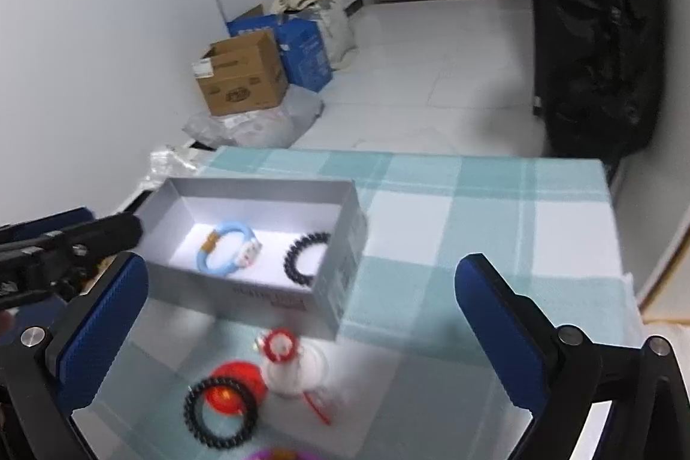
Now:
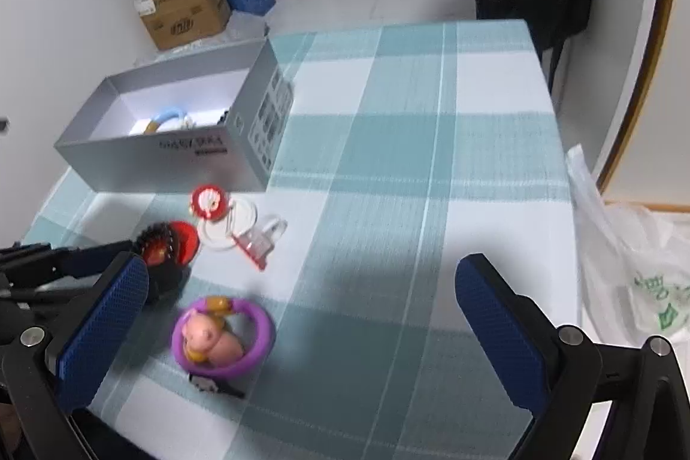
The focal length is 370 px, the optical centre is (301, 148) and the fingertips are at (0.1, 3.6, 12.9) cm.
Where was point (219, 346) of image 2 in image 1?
out of view
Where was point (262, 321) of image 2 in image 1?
out of view
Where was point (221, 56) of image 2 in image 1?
[298, 187]
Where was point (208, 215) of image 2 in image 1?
[278, 359]
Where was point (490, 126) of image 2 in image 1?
[563, 292]
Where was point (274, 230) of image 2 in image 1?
[343, 390]
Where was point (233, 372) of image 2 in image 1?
out of view
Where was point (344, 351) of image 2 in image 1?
out of view
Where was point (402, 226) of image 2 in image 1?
[470, 394]
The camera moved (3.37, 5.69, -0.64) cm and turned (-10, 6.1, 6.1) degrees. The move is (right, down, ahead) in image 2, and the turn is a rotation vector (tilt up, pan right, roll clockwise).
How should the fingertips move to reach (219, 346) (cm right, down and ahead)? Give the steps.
Match in image 1: out of view, so can't triangulate
Depth ≈ 16.2 cm
Right of the camera ≈ -4.1 cm
Down from the camera ≈ 9.8 cm
From the fingertips = (right, down, depth) - fingertips = (-4.1, 9.8, 16.2) - (0.1, 3.6, 12.9) = (-4.2, 6.2, 3.3) cm
Between the fingers? no
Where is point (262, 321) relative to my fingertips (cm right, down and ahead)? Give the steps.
Match in image 1: out of view, so can't triangulate
Depth ≈ 17.0 cm
Right of the camera ≈ -2.0 cm
Down from the camera ≈ 8.7 cm
From the fingertips = (right, down, depth) - fingertips = (-2.0, 8.7, 17.0) - (0.1, 3.6, 12.9) = (-2.1, 5.1, 4.1) cm
Between the fingers? no
